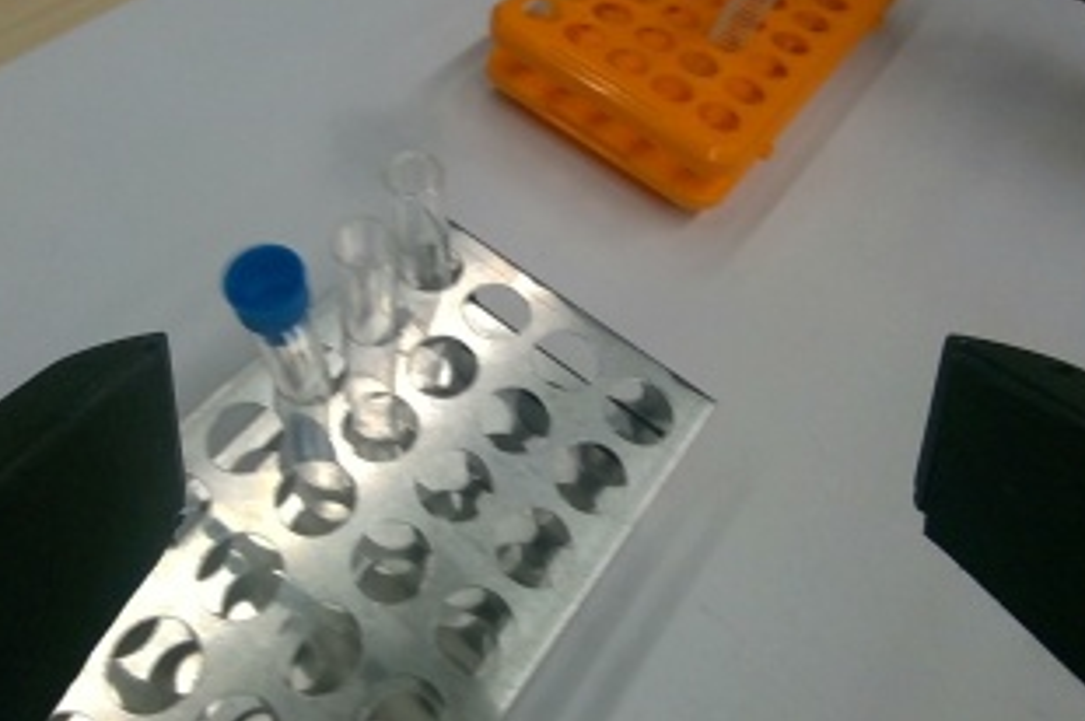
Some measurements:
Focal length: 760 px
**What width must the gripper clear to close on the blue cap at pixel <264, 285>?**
0.6 in.

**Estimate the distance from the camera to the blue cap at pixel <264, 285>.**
5.8 in.

